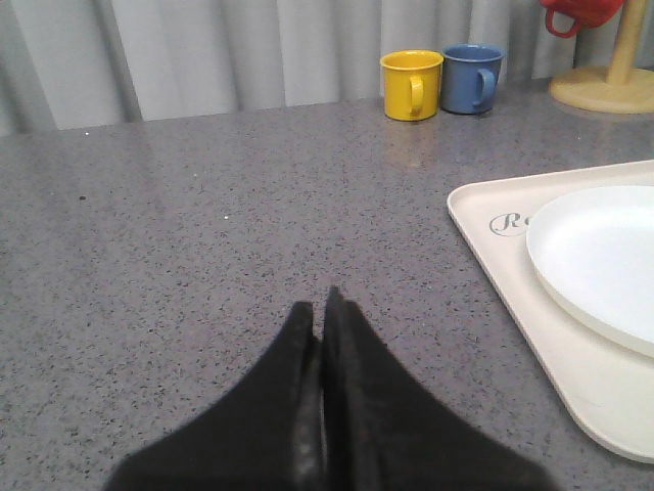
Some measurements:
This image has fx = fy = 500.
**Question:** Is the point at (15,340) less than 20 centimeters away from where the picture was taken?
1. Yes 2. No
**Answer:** 2

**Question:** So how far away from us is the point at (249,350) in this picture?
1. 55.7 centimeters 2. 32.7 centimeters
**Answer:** 2

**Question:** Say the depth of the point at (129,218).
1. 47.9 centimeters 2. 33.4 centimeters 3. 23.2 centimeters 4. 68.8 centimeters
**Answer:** 1

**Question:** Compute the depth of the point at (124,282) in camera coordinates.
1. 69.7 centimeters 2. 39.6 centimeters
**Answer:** 2

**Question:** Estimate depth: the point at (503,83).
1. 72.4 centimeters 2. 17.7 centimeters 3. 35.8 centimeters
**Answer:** 1

